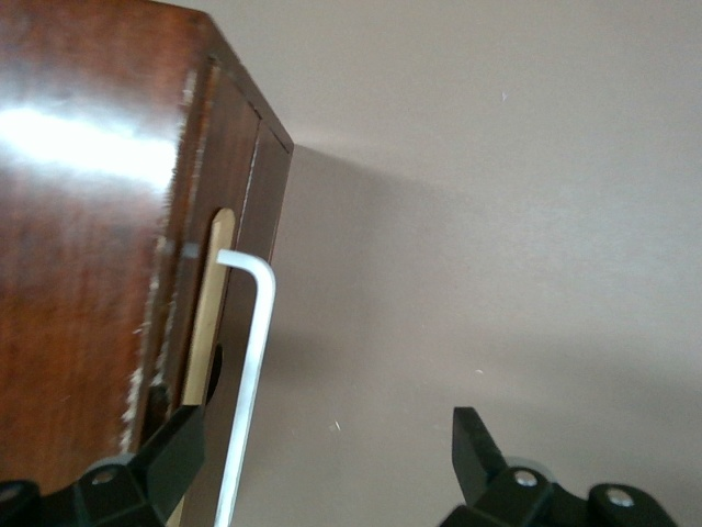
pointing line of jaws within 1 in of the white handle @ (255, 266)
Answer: No.
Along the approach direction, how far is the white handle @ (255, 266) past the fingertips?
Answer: About 53 mm along the axis.
